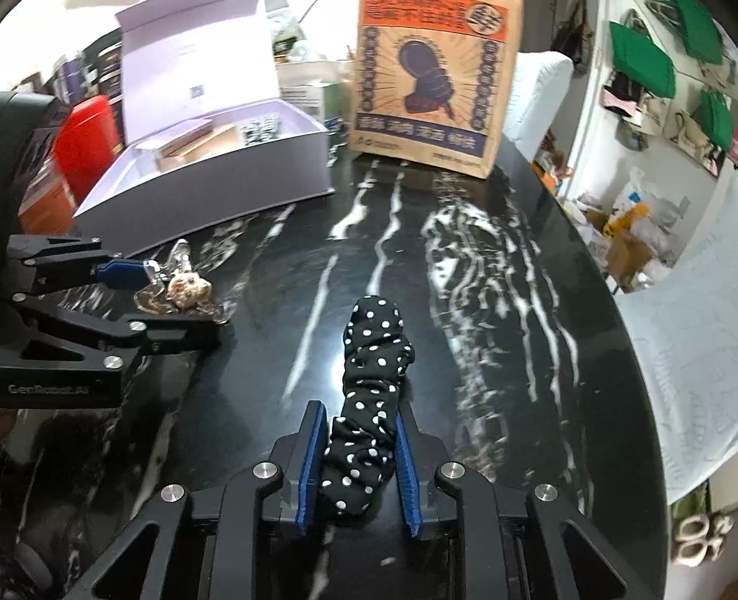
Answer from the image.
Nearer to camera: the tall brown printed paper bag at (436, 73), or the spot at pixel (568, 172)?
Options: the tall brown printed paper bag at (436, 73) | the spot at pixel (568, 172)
the tall brown printed paper bag at (436, 73)
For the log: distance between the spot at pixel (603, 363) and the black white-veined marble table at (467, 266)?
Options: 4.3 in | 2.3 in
4.3 in
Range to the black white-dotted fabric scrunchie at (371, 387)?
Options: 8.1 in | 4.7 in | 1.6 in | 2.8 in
4.7 in
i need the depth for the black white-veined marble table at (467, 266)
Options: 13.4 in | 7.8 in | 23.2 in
7.8 in
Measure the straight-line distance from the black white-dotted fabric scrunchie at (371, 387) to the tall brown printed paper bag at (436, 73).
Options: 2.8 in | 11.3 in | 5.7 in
11.3 in
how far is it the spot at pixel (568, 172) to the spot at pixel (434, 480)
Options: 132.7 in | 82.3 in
82.3 in
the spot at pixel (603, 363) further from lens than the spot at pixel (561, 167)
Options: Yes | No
No
